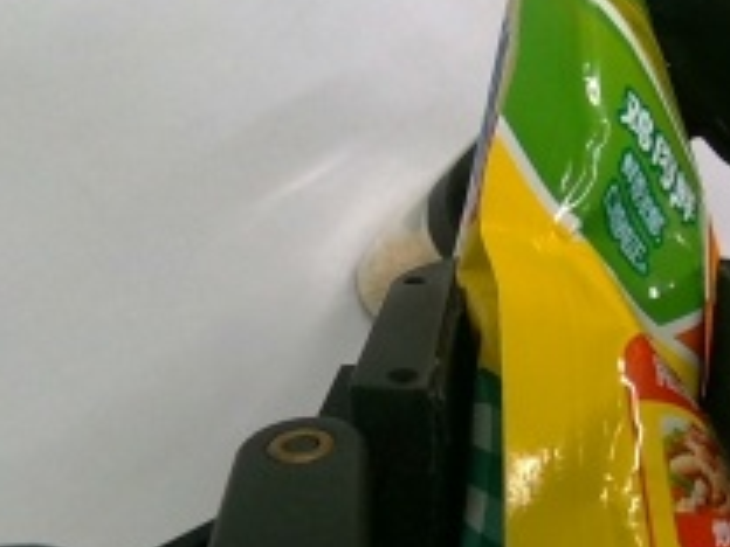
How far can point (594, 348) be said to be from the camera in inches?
3.15

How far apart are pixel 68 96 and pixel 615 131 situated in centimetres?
21.0

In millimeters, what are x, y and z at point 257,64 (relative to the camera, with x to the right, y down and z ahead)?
(-36, -73, 284)

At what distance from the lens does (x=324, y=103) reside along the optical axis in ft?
0.948

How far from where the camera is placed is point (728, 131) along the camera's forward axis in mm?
220

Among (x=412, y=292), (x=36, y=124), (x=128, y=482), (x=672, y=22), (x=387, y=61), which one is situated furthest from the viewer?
(x=387, y=61)

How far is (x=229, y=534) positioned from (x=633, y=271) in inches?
2.13

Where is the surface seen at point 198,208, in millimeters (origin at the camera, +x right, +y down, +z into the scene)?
(-52, -21, 263)

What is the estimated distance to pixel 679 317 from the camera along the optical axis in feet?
0.295

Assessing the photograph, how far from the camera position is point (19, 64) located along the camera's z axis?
0.258 metres

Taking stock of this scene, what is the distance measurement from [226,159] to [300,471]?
0.690 feet

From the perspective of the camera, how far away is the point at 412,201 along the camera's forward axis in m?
0.289

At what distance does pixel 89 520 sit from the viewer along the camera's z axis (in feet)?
0.745

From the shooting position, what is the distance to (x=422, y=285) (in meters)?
0.100

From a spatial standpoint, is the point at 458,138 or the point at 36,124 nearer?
the point at 36,124

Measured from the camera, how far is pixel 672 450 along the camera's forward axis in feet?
0.248

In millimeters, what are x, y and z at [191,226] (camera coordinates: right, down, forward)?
(-54, -15, 260)

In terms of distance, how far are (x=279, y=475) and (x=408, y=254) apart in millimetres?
182

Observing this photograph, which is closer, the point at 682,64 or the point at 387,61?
the point at 682,64

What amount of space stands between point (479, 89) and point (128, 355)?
0.169m

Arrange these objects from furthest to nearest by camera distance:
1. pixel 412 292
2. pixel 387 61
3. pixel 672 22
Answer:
1. pixel 387 61
2. pixel 672 22
3. pixel 412 292

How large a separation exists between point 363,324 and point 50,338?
93 millimetres

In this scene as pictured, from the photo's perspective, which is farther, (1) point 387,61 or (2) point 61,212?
(1) point 387,61
